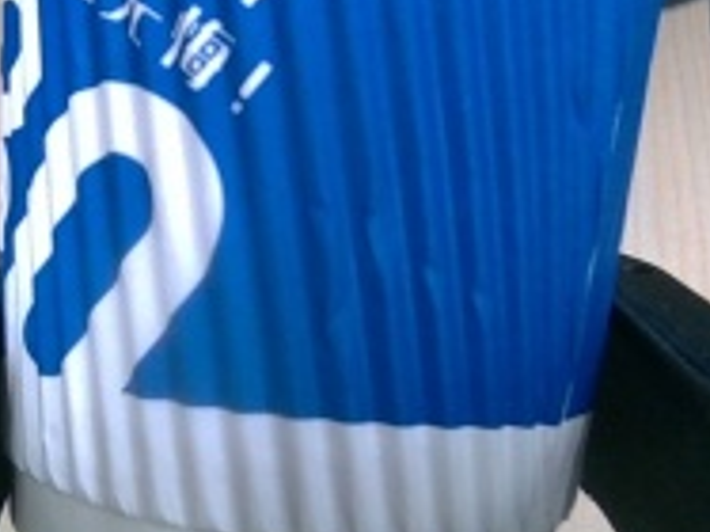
In terms of depth, which comes first from the camera: the surface at (563, 309) or the surface at (704, 5)? surface at (563, 309)
Compared with the surface at (677, 138), is the surface at (51, 461) farther from the camera? no
how far away is the surface at (400, 62) from the camera in this shot
[centimetres] Just the number. 5.5
At what distance from the camera does the surface at (119, 169) appear (centimetres)? Just the number. 5.7
If I'm looking through this camera, how far away is the surface at (168, 408) (centimetres)? Just the number. 5.8
